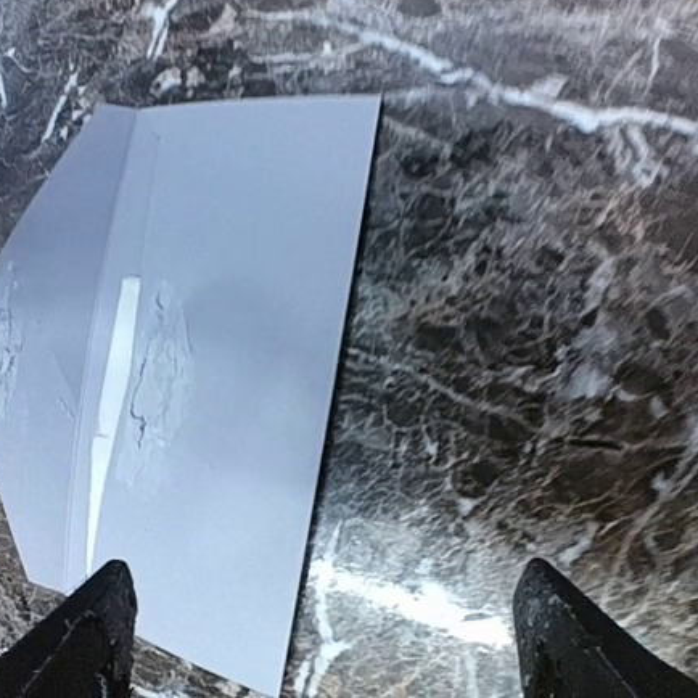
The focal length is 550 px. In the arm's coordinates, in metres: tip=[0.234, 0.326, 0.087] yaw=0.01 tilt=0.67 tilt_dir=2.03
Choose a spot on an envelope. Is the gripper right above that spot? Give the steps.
Envelope: pixel (156, 319)
Spot straight below the gripper: (404, 512)
Error right in the picture ≈ -0.093 m
Error up in the picture ≈ 0.066 m
Picture right, in the arm's axes = (cos(yaw), sin(yaw)) = (cos(0.01), sin(0.01)) = (1.000, 0.010)
Picture up, in the arm's axes = (-sin(yaw), cos(yaw)) = (-0.010, 1.000)
Move = error right × picture right + error up × picture up = -0.093 × (1.000, 0.010) + 0.066 × (-0.010, 1.000) = (-0.094, 0.065) m
Goal = tip + move = (0.234, 0.326) + (-0.094, 0.065) = (0.140, 0.391) m
Length of the move = √((-0.094)² + 0.065²) = 0.114 m
Lined up (within 0.02 m)? 0.114 ≥ 0.02, so no
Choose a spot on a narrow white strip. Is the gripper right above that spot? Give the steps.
Narrow white strip: pixel (121, 344)
Spot straight below the gripper: (404, 512)
Error right in the picture ≈ -0.111 m
Error up in the picture ≈ 0.057 m
Picture right, in the arm's axes = (cos(yaw), sin(yaw)) = (cos(0.01), sin(0.01)) = (1.000, 0.010)
Picture up, in the arm's axes = (-sin(yaw), cos(yaw)) = (-0.010, 1.000)
Move = error right × picture right + error up × picture up = -0.111 × (1.000, 0.010) + 0.057 × (-0.010, 1.000) = (-0.112, 0.056) m
Goal = tip + move = (0.234, 0.326) + (-0.112, 0.056) = (0.122, 0.382) m
Length of the move = √((-0.112)² + 0.056²) = 0.125 m
Lined up (within 0.02 m)? 0.125 ≥ 0.02, so no
